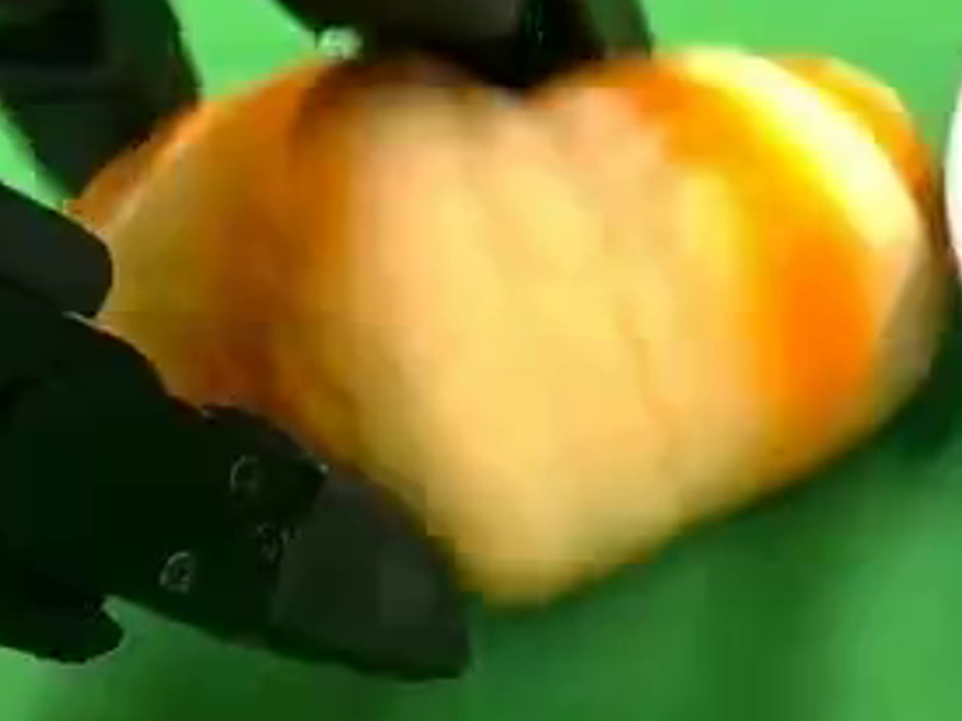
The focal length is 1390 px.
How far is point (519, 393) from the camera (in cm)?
13.1
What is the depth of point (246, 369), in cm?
13.7
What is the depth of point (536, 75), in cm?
14.7
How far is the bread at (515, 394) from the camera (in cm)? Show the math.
True size ≈ 5.1 cm
Edges: (505, 92), (523, 603)
Size in the image = √((523 − 505)² + (603 − 92)²) = 511 px
Distance = focal length × true size / size in the image = 1390 × 5.1 / 511 = 13.9 cm
